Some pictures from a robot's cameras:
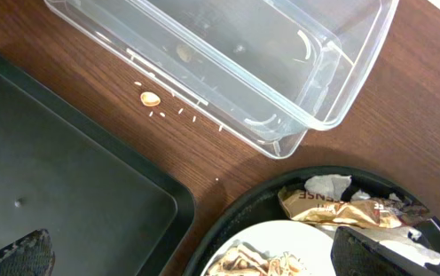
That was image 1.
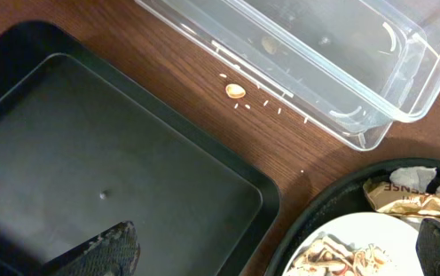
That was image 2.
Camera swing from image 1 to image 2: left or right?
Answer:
left
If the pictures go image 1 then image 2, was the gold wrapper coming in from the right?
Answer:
no
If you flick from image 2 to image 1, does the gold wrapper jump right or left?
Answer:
left
